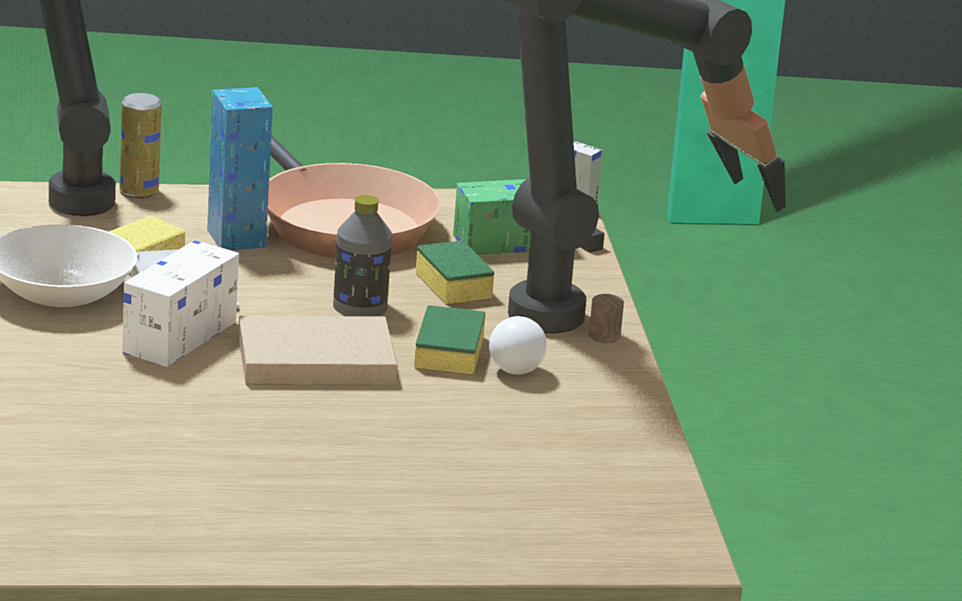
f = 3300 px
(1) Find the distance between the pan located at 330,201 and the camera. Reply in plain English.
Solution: It's roughly 14.6 ft from the lens.
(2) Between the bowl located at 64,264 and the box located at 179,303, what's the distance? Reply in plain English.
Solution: The distance is about 1.0 ft.
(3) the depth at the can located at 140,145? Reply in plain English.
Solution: The camera is 14.4 ft from the can located at 140,145.
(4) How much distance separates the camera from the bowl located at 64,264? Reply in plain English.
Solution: 13.8 ft from the camera.
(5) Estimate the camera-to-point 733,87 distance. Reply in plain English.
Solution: It's about 13.8 ft away.
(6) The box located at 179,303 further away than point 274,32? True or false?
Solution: false
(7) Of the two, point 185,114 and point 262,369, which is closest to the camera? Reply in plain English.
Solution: I'd say point 262,369.
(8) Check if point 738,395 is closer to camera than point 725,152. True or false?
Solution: false
